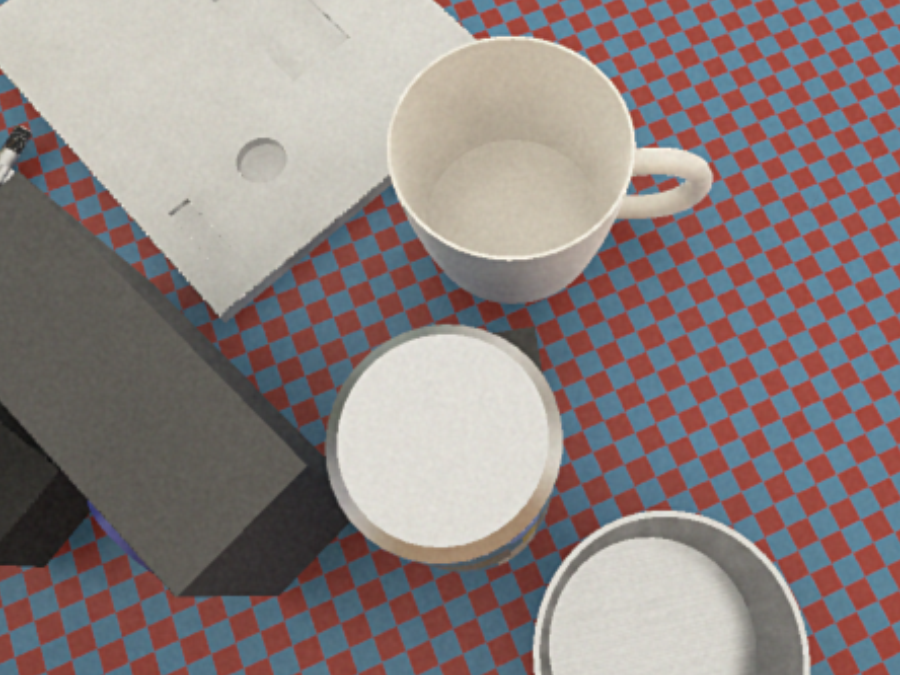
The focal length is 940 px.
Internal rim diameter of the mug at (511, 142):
8.8 cm
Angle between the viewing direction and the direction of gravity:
15 degrees
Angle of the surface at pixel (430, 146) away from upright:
7 degrees
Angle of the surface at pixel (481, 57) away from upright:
2 degrees
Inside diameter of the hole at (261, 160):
2.2 cm
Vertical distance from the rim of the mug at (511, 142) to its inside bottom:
7.1 cm
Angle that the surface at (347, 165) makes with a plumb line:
90 degrees
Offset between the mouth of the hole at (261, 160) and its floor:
0.6 cm
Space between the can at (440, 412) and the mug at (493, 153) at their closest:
3.6 cm
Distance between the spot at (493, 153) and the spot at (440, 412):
18.0 cm
